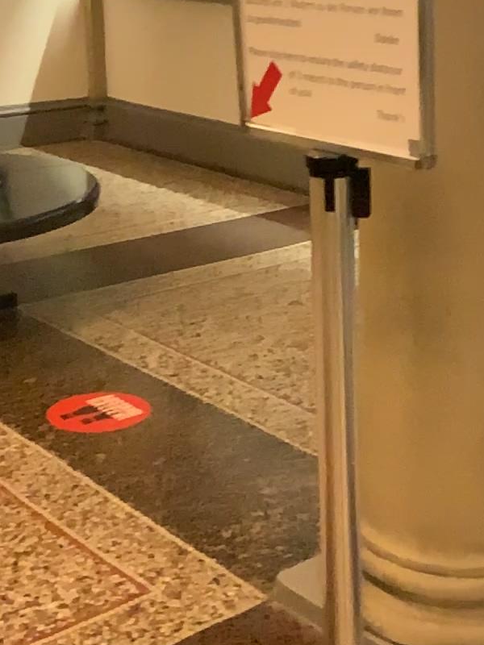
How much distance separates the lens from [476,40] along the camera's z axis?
2092mm

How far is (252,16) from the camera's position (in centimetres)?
199

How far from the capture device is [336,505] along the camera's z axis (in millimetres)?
2332

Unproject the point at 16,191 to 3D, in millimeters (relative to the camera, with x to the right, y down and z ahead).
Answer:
(-761, -444, 4328)

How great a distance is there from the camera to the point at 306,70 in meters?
1.92

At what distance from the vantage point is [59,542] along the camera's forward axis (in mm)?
2966

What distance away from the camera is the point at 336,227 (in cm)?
227

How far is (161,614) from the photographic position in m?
2.67

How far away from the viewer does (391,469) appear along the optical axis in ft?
7.94

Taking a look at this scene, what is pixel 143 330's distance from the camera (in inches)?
171
